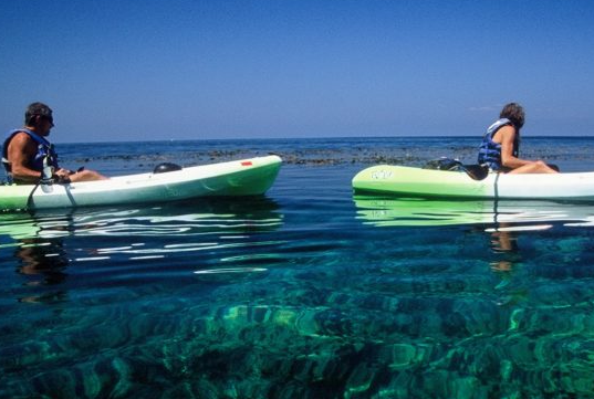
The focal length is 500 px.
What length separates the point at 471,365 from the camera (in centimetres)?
307

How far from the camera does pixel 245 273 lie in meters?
5.49

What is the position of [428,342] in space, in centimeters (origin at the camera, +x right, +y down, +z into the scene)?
(94, 102, 343)

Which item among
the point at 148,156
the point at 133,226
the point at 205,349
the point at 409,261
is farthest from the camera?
the point at 148,156

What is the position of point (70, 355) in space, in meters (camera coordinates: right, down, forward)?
(-1.52, 1.08, 3.62)

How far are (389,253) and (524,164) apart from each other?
518 centimetres

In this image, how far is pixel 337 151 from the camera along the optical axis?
40448 millimetres

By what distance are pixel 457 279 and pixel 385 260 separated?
3.71 ft

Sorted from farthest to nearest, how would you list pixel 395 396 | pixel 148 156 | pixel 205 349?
1. pixel 148 156
2. pixel 205 349
3. pixel 395 396

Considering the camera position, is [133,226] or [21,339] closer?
[21,339]

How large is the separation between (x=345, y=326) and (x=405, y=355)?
0.67m

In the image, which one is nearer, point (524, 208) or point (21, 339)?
point (21, 339)

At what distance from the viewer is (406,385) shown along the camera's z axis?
2.95m

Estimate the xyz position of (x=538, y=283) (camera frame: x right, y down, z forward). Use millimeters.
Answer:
(2302, 795, 4473)

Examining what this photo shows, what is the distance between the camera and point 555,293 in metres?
4.17

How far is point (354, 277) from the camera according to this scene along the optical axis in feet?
16.8

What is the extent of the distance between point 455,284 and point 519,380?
1.78 m

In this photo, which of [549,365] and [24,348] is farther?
[24,348]

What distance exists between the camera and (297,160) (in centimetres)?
2810

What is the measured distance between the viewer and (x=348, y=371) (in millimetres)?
3170

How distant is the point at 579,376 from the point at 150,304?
137 inches

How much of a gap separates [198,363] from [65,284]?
97.2 inches

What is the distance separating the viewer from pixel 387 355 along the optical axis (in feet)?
10.9
